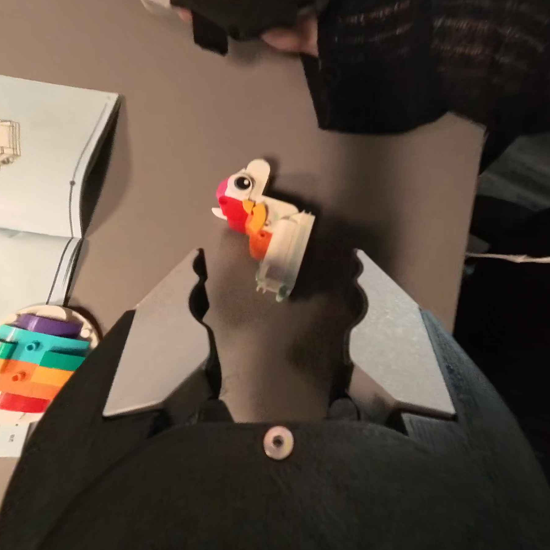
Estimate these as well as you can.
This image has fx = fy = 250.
In this image, the depth of the spot at pixel (231, 226) is roughly 18 cm.
The spot at pixel (341, 344) appears at a camera distance of 17 cm.
The depth of the spot at pixel (346, 266) is 19 cm.
Between the spot at pixel (416, 371) and the spot at pixel (525, 176), the lens is nearest to the spot at pixel (416, 371).
Of the pair the spot at pixel (439, 347) and the spot at pixel (254, 3), the one farther out is the spot at pixel (254, 3).
In the real scene, the spot at pixel (254, 3) and the spot at pixel (231, 226) are separated by 13 cm, point to point.
The spot at pixel (416, 371) lies at a distance from the spot at pixel (525, 176) of about 186 cm.
